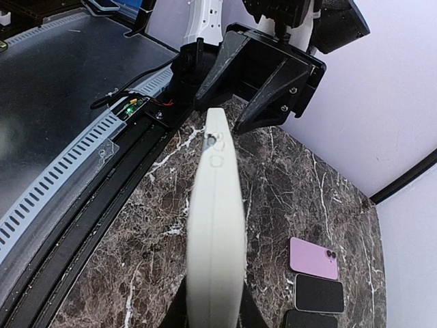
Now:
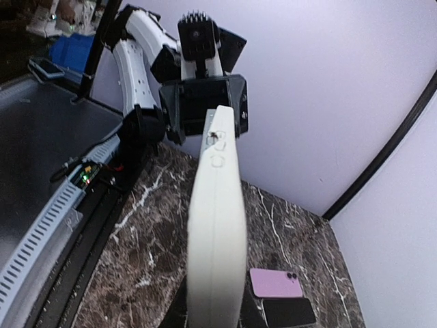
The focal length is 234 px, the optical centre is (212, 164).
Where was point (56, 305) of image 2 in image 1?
[70, 242]
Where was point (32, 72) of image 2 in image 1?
[85, 5]
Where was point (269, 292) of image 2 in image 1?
[305, 267]
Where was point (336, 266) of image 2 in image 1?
[375, 255]
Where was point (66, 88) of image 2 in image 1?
[120, 22]
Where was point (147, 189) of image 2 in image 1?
[195, 130]
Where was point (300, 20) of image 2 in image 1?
out of view
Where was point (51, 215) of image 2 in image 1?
[84, 144]
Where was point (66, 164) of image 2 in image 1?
[110, 93]
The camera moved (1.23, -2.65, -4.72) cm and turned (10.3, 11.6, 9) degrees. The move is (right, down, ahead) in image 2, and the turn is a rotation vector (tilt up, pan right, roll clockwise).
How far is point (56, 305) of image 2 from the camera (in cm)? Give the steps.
Match in image 1: (70, 242)
Lens distortion: too large to triangulate
Depth by eye ≈ 23.2 cm
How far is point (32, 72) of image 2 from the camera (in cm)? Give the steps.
Match in image 1: (85, 5)
Lens distortion: too large to triangulate
Depth by eye ≈ 58.6 cm
